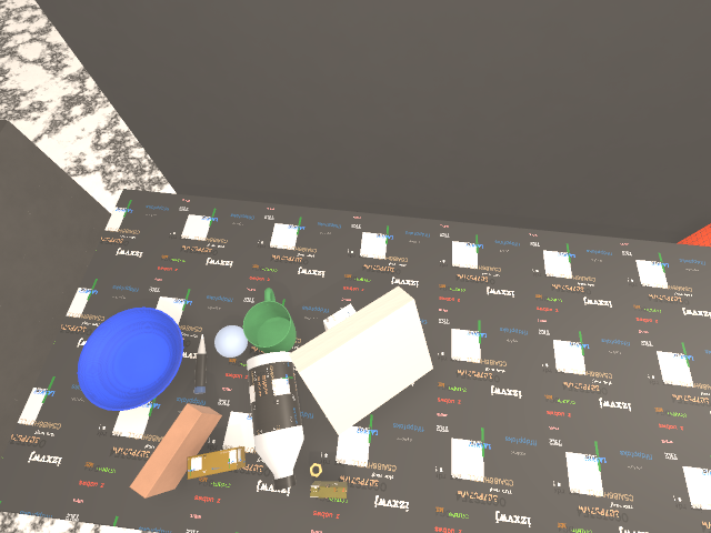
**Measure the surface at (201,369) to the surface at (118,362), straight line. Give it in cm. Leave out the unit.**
14

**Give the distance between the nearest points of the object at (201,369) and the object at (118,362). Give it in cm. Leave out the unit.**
2

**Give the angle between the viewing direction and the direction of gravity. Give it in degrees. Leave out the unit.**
24

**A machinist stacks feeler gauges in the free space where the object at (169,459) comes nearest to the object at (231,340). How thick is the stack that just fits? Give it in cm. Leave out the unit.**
8

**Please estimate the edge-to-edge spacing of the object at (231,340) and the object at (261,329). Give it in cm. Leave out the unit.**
1

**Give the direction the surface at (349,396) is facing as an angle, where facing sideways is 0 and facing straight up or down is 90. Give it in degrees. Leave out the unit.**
33

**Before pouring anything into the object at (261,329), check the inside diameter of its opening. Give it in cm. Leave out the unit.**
7

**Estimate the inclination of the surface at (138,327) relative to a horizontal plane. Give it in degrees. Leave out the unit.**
36

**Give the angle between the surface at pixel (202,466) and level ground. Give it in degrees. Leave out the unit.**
0

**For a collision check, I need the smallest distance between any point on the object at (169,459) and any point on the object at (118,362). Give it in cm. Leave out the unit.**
6

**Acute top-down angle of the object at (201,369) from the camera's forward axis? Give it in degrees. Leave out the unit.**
8

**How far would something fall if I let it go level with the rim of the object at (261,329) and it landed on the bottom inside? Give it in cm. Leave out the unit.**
7

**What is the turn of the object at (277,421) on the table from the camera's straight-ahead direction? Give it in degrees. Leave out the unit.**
13

